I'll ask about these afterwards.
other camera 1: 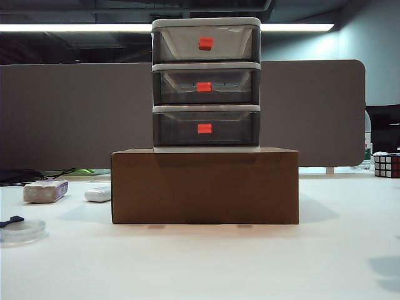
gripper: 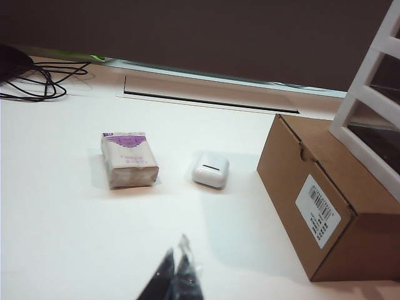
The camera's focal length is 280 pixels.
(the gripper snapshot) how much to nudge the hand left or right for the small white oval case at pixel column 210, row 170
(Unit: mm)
right 14mm
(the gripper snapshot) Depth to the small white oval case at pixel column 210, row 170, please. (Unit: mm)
341mm
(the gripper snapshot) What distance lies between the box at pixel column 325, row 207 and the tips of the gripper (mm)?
195mm
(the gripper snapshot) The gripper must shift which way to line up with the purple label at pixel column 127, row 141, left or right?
left
